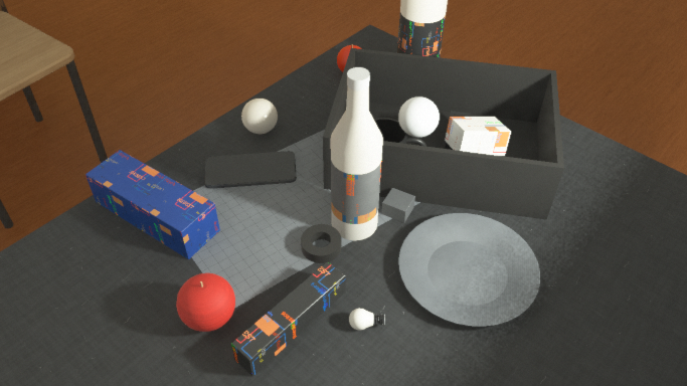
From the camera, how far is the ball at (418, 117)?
1052 mm.
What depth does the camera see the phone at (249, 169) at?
1145 mm.
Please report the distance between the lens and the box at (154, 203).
1007 mm.
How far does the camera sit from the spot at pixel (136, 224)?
1054 mm.
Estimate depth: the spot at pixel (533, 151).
1190 mm.
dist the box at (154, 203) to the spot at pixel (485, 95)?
638 mm.
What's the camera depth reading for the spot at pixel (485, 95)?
1224 mm.
